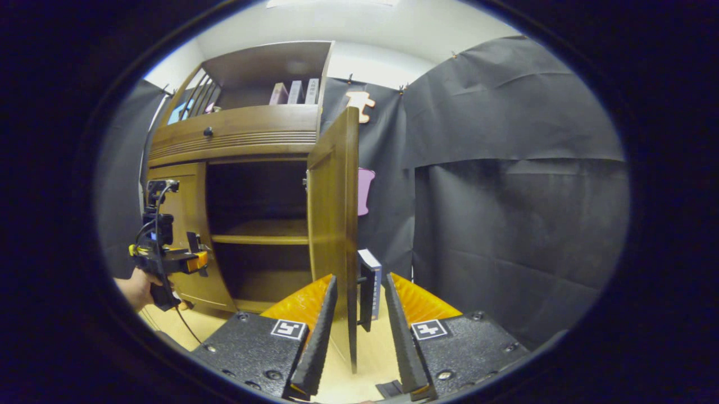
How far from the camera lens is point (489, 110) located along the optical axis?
0.457 meters

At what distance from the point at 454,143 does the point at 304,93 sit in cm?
69.5

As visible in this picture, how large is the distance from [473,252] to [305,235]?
60.0 centimetres

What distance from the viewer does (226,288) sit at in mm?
369

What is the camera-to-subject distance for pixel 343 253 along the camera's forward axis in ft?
0.469

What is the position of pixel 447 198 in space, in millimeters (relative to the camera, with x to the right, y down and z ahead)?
(371, -35, 704)

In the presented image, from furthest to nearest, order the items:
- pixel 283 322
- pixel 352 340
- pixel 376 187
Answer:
pixel 376 187 → pixel 352 340 → pixel 283 322

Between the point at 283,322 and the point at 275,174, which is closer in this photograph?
the point at 283,322

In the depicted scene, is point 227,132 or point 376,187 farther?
point 376,187

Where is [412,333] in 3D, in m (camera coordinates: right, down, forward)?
(0.024, 0.067, 0.062)

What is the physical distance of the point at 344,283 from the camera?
149 millimetres

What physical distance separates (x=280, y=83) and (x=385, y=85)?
0.931 m

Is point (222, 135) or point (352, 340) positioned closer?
point (352, 340)

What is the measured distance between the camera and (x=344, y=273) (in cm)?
14.6

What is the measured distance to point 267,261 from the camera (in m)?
0.747

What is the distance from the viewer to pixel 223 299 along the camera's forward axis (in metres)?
0.362

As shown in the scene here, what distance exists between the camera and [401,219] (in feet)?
3.849

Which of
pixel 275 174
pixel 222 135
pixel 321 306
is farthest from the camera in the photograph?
pixel 275 174

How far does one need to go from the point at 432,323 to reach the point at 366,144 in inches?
45.04

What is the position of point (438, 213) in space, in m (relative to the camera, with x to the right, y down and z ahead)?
(0.352, 0.038, 0.763)

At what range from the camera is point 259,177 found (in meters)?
0.669

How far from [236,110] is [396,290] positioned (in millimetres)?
531

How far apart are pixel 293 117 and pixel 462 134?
2.086ft
